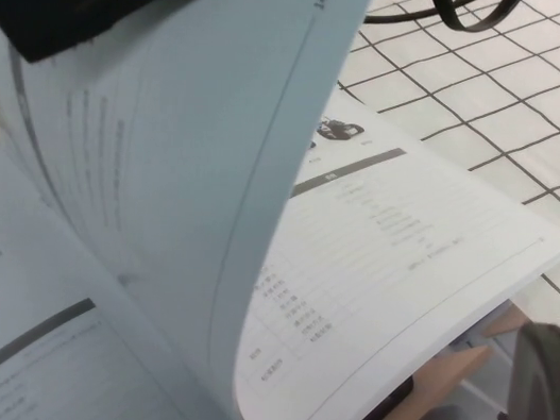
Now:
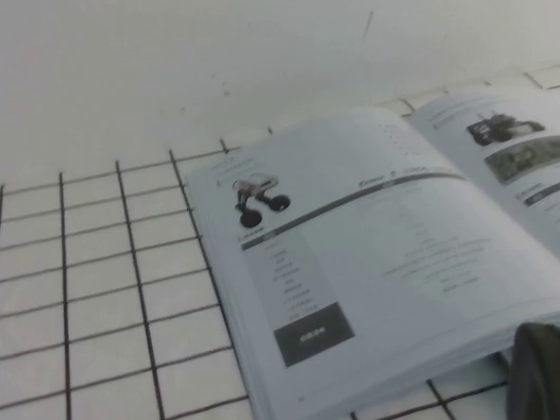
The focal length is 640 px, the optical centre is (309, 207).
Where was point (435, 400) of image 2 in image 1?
out of view
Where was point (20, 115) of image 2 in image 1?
out of view
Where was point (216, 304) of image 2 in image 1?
out of view
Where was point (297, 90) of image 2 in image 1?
out of view
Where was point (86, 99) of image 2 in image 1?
out of view
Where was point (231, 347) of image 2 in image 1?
out of view
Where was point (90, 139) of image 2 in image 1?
out of view
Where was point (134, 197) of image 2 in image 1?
out of view
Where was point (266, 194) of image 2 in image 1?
out of view
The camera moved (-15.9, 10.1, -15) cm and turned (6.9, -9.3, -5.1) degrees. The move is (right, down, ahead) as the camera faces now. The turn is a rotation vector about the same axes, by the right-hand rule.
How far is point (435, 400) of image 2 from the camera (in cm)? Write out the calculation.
Match in image 1: out of view, so can't triangulate
Depth ≈ 34.7 cm
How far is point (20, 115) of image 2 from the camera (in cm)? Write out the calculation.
Match in image 1: out of view, so can't triangulate
Depth ≈ 50.6 cm
